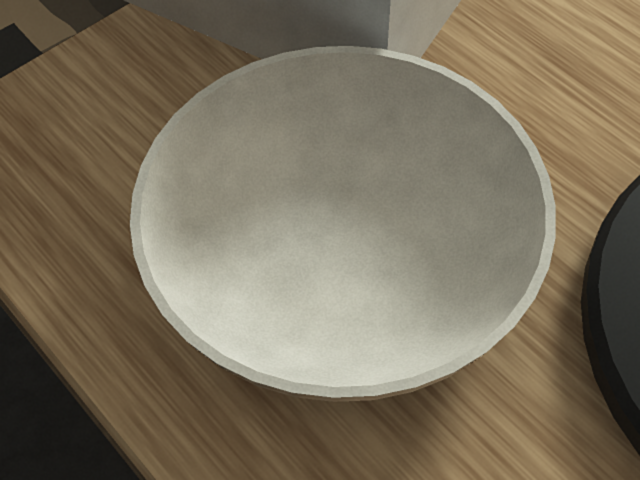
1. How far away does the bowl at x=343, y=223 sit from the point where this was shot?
Approx. 307 millimetres.
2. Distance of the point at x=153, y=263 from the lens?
Approx. 272 millimetres.
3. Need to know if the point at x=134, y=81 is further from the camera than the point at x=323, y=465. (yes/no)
Yes.
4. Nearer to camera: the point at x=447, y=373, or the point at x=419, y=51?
The point at x=447, y=373.
